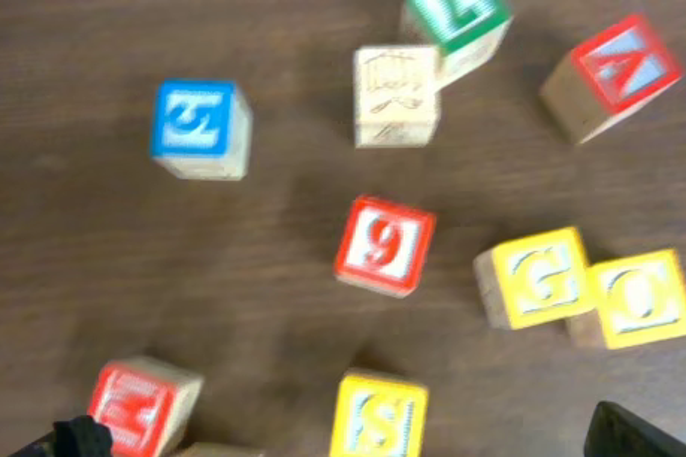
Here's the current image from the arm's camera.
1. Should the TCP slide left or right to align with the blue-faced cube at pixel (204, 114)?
left
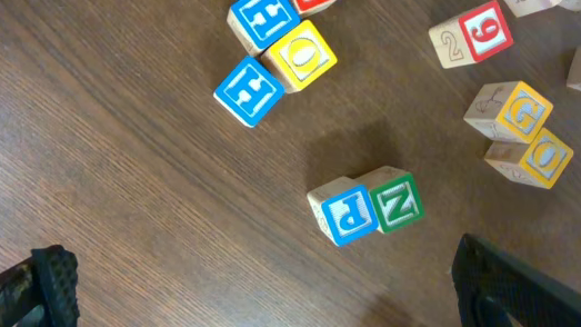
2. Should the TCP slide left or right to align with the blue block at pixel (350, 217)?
right
